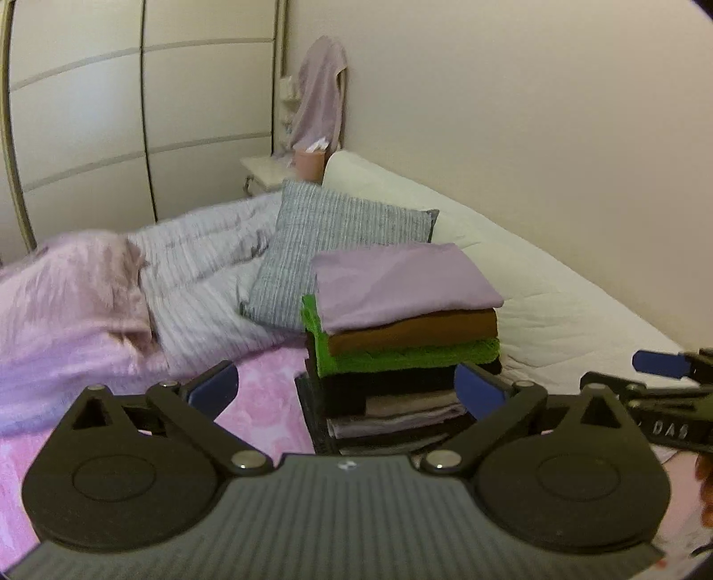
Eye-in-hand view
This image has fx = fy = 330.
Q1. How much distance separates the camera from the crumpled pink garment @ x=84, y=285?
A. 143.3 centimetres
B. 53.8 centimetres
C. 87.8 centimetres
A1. B. 53.8 centimetres

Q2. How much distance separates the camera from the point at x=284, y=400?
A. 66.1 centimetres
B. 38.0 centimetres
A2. A. 66.1 centimetres

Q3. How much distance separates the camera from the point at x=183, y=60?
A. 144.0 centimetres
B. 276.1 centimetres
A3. A. 144.0 centimetres

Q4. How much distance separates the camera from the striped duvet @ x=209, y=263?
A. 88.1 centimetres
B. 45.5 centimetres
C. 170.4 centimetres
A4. A. 88.1 centimetres

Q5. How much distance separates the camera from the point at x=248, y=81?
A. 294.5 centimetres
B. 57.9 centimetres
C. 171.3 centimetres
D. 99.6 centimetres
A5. C. 171.3 centimetres

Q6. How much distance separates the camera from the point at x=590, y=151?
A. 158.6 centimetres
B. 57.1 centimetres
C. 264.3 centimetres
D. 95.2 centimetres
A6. B. 57.1 centimetres

